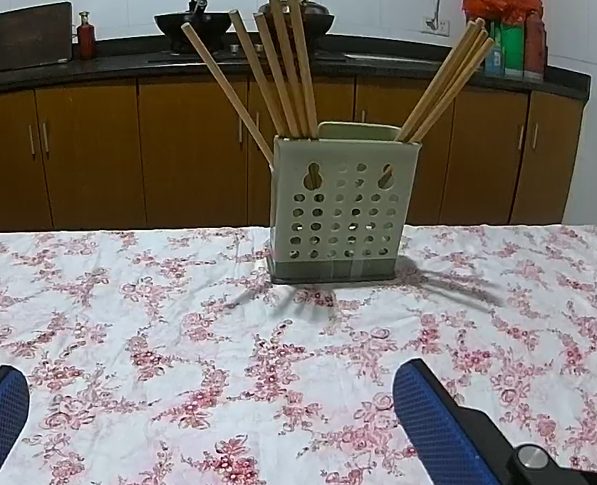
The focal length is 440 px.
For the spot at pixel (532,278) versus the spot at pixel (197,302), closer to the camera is the spot at pixel (197,302).
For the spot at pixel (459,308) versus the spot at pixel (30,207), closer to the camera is the spot at pixel (459,308).
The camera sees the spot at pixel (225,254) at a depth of 466 millimetres.
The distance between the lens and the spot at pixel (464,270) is 474 millimetres.
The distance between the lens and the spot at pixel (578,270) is 497 millimetres.
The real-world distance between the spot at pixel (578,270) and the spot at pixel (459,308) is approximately 236 millimetres.
